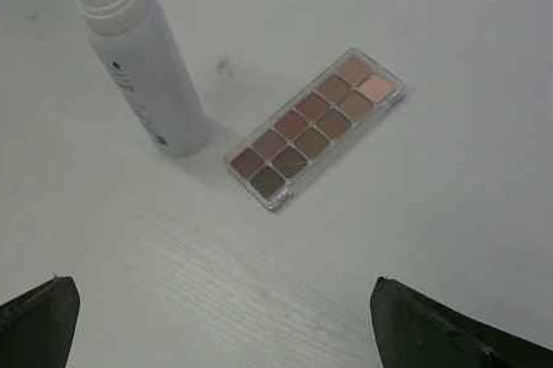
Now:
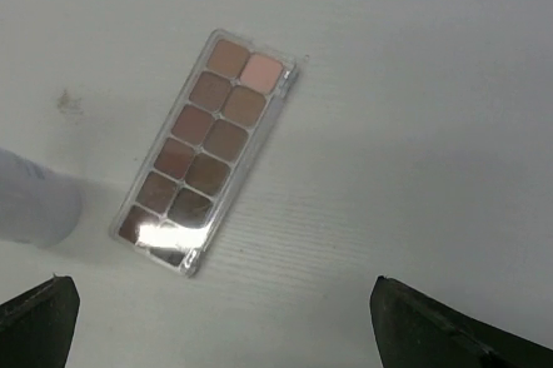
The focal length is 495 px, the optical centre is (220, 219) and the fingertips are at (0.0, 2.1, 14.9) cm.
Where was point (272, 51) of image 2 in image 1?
[389, 76]
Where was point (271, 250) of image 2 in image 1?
[340, 214]
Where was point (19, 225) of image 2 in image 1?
[167, 128]
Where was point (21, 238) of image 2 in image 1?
[163, 137]
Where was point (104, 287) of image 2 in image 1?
[204, 199]
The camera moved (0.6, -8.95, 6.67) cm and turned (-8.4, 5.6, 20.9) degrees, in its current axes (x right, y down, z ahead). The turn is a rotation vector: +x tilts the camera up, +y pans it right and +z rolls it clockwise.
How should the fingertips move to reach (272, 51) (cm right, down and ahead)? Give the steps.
Match in image 1: (389, 76)
Lens distortion: small
With the camera's turn undone = (389, 76) rotated by (8.4, -5.6, -20.9) degrees = (269, -46)
Parallax in y = -46 - 51 = -97 px
Pixels from centre = -46 - 219 = -265 px
Depth = (focal length * move down - pixels from centre * move ahead) / parallax = (495 * (-8.95) - (-265) * 6.67) / (-97) = (-4430.25 - (-1767.55)) / (-97) = -2662.7 / (-97) = 27.5 cm
Right of the camera = (x - centre x) * depth / focal length = (272 - 220) * 27.5 / 495 = 2.9 cm
Down from the camera = (y - centre y) * depth / focal length = (51 - 219) * 27.5 / 495 = -9.3 cm
From the fingertips = (right, down, depth) - fingertips = (2.9, -9.3, 27.5) - (0.0, 2.1, 14.9) = (2.9, -11.4, 12.6) cm
Between the fingers? no
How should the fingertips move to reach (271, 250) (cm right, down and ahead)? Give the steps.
Match in image 1: (340, 214)
Lens distortion: small
With the camera's turn undone = (340, 214) rotated by (8.4, -5.6, -20.9) degrees = (270, 109)
Parallax in y = 109 - 250 = -141 px
Pixels from centre = 109 - 219 = -110 px
Depth = (focal length * move down - pixels from centre * move ahead) / parallax = (495 * (-8.95) - (-110) * 6.67) / (-141) = (-4430.25 - (-733.7)) / (-141) = -3696.55 / (-141) = 26.2 cm
Right of the camera = (x - centre x) * depth / focal length = (271 - 220) * 26.2 / 495 = 2.7 cm
Down from the camera = (y - centre y) * depth / focal length = (250 - 219) * 26.2 / 495 = 1.6 cm
From the fingertips = (right, down, depth) - fingertips = (2.7, 1.6, 26.2) - (0.0, 2.1, 14.9) = (2.7, -0.5, 11.3) cm
Between the fingers? no
